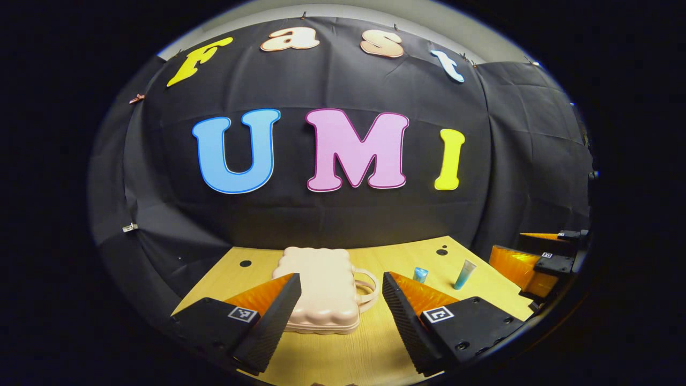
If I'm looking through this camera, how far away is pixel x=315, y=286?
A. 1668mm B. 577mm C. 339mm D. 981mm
C
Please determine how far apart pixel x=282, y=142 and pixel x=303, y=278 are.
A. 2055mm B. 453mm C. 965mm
B
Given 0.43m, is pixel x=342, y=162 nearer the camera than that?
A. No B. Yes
A
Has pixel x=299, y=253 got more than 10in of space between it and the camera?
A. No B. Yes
B
